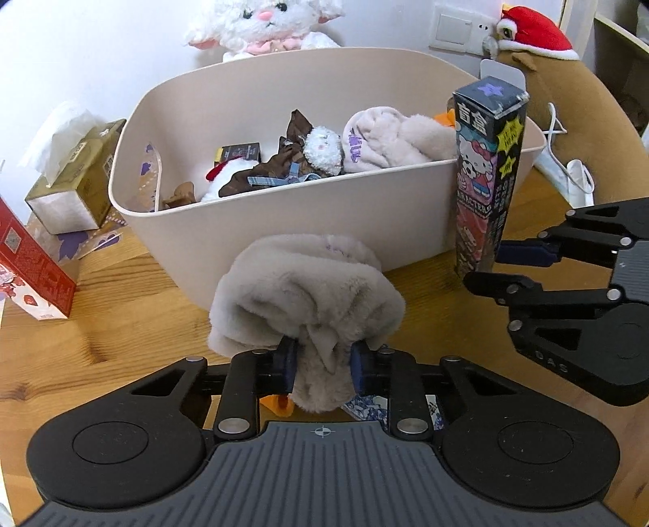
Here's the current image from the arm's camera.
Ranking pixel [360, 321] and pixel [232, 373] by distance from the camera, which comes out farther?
Pixel [360, 321].
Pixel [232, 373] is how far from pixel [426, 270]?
183 millimeters.
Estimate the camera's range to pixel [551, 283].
225 millimeters.
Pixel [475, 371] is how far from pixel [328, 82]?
271 millimeters.
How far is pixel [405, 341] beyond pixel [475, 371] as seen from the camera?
120 millimeters.
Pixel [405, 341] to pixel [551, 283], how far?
160 millimeters.
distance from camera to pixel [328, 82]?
248 millimeters.
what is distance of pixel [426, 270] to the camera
230 millimeters.
